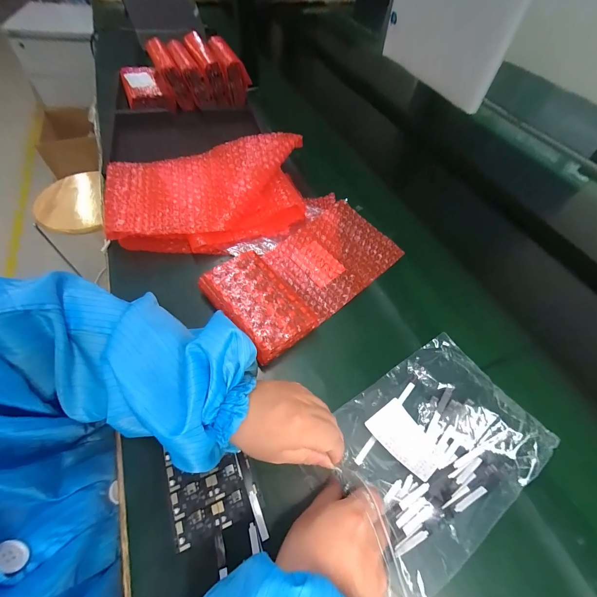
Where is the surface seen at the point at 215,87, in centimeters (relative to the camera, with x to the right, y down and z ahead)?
(-18.7, -47.5, 62.2)

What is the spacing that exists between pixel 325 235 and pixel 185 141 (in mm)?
452

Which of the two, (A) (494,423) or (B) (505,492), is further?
(A) (494,423)

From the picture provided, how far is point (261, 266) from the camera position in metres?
0.378

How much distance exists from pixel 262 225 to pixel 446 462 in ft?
1.260

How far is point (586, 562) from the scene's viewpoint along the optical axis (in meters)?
0.242

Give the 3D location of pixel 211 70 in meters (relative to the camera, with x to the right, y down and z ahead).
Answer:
(-0.180, -0.473, 0.572)

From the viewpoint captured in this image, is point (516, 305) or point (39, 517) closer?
point (39, 517)

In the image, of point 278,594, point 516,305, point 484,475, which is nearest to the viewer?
point 278,594

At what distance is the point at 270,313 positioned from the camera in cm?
33.6

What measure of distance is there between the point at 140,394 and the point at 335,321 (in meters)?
0.243

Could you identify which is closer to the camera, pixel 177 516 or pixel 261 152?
pixel 177 516

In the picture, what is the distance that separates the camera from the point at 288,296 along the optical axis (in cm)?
35.4

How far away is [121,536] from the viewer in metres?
0.239

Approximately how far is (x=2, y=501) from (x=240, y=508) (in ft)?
0.545

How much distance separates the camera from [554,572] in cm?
23.5

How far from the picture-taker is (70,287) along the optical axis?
8.53 inches

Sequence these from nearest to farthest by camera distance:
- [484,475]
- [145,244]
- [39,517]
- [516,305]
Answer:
1. [39,517]
2. [484,475]
3. [145,244]
4. [516,305]

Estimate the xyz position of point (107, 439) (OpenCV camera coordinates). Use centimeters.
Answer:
(-20.3, 15.0, 29.3)

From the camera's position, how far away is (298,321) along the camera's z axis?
1.082 feet

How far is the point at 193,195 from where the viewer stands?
422mm

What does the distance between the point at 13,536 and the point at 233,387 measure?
0.160 metres

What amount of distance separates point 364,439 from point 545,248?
0.480 metres
